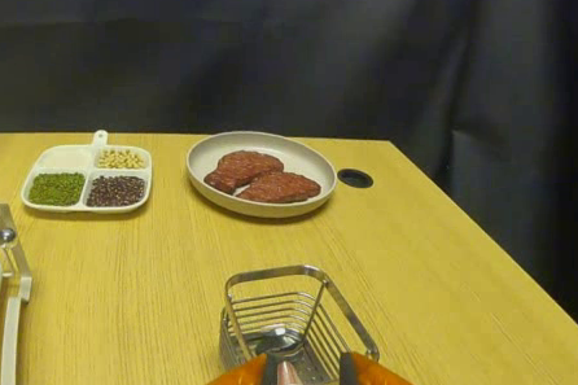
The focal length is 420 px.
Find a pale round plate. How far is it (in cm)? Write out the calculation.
Location: (301, 160)
Edge pixels: (187, 160), (333, 189)
Size in the image = √((333 - 187)² + (189 - 160)²) = 149 px
True size ≈ 19.6 cm
Depth = focal length × true size / size in the image = 420 × 19.6 / 149 = 55.2 cm
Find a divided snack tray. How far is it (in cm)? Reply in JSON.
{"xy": [65, 160], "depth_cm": 47.0}
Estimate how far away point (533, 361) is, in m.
0.320
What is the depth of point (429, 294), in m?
0.399
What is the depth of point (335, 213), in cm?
52.6
